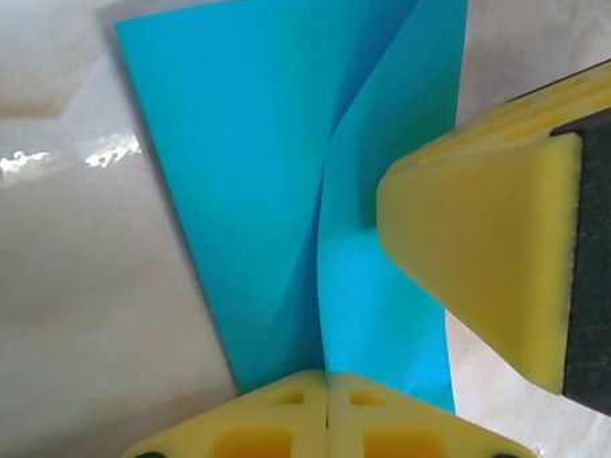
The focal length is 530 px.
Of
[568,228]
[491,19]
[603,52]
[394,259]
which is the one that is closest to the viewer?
[568,228]

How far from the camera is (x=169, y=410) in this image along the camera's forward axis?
79mm

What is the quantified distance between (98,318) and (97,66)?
1.30 inches

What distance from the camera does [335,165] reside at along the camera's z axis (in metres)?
0.091

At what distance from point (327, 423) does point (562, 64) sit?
4.94 inches

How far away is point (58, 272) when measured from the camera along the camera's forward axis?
0.068m

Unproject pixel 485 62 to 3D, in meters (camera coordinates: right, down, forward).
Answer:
(0.043, -0.040, 0.122)

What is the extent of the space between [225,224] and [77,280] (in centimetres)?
2.2

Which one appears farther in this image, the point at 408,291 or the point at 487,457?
the point at 408,291

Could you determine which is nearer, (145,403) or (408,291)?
(145,403)

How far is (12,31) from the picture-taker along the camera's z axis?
62 millimetres

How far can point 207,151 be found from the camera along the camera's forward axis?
76mm

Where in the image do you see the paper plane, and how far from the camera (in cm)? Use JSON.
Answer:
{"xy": [252, 161], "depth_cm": 8.0}

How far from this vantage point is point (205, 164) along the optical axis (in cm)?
7.6

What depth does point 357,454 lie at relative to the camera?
6.4 cm

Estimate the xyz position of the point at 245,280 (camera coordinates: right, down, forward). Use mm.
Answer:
(-9, 8, 83)

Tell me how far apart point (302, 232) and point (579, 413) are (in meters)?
0.135

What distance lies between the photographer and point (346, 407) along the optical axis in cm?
7.6
